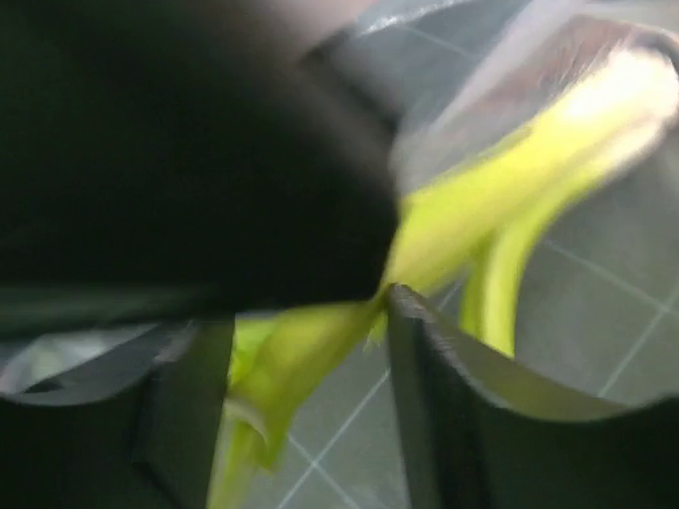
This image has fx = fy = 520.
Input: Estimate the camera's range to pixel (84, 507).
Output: It's about 6.0 cm away.
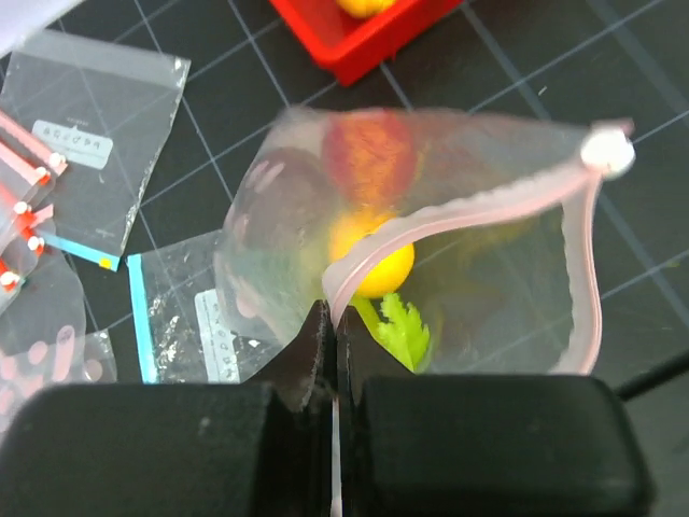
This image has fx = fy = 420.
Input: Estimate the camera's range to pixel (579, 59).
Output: It's about 41.0 cm away.
